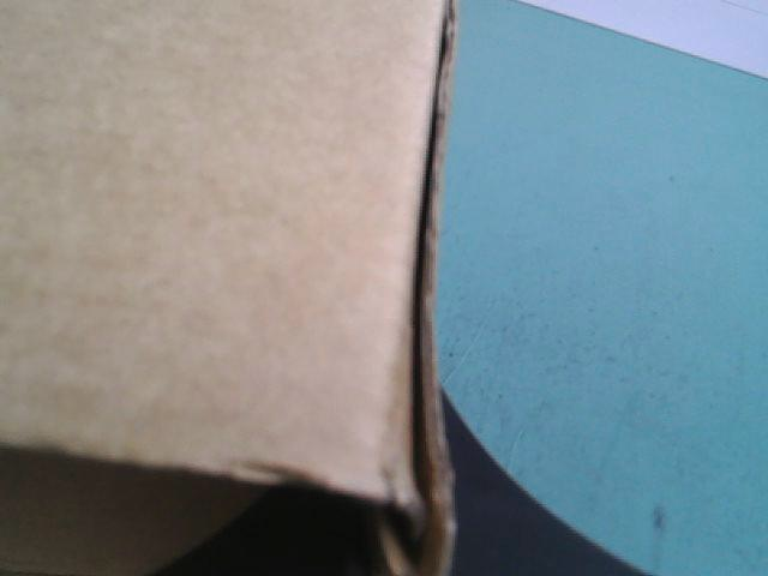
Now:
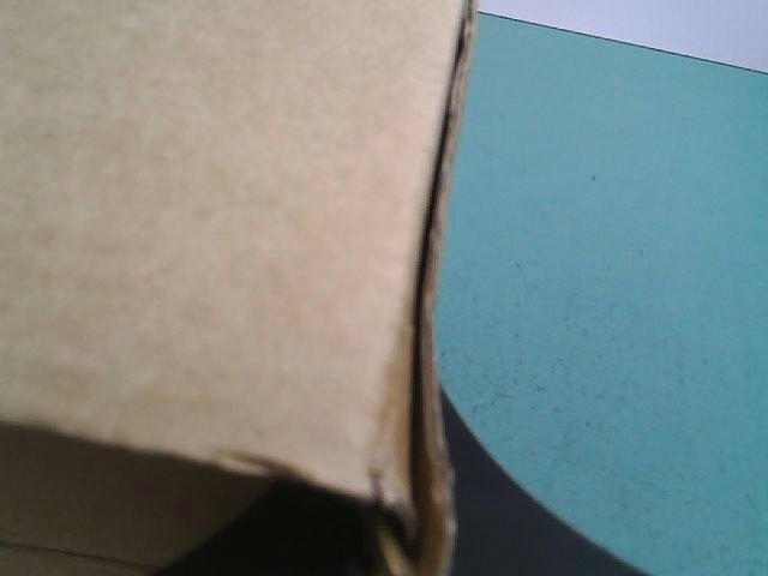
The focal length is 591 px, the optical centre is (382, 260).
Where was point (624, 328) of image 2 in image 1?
[691, 316]
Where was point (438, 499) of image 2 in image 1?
on the gripper
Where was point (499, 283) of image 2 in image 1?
[576, 264]
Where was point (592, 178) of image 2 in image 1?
[667, 180]
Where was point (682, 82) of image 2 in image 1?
[756, 102]
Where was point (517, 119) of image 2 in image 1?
[599, 120]
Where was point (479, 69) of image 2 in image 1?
[564, 72]
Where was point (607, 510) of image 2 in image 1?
[668, 474]
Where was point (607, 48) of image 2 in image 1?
[686, 65]
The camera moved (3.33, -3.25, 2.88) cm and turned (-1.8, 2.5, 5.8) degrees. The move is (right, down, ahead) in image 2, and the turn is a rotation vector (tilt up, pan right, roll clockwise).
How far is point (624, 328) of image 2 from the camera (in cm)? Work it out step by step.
Same point in image 1: (691, 316)
Lens distortion: small
With the camera's turn undone = (691, 316) rotated by (1.8, -2.5, -5.8) degrees = (661, 267)
Parallax in y = 267 - 328 = -61 px
Pixels from centre = 267 - 260 = 7 px
Depth = (focal length * move down - pixels from centre * move ahead) / parallax = (591 * (-3.25) - 7 * 2.88) / (-61) = (-1920.75 - 20.16) / (-61) = -1940.91 / (-61) = 31.8 cm
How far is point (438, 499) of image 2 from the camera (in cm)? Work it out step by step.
Same point in image 1: it moves with the camera, so can't triangulate
Depth: about 7.5 cm
